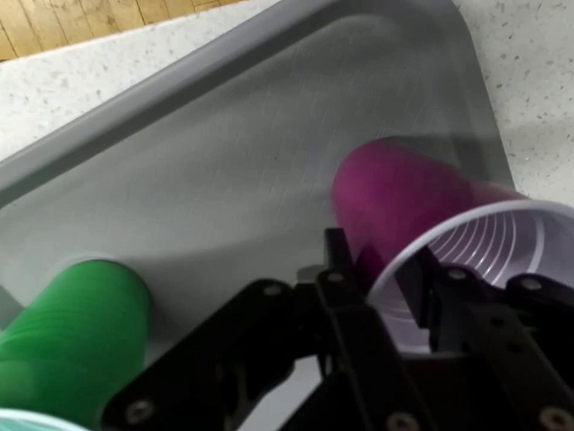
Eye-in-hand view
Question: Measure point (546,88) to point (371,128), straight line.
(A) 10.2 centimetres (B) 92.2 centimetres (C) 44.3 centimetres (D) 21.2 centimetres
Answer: A

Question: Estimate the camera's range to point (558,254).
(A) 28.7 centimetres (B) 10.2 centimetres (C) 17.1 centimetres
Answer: C

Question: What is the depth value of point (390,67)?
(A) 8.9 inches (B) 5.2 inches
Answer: A

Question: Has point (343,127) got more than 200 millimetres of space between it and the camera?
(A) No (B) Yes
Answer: B

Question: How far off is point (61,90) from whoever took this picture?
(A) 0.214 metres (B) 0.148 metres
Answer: A

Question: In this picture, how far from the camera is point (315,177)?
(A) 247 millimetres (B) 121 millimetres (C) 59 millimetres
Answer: A

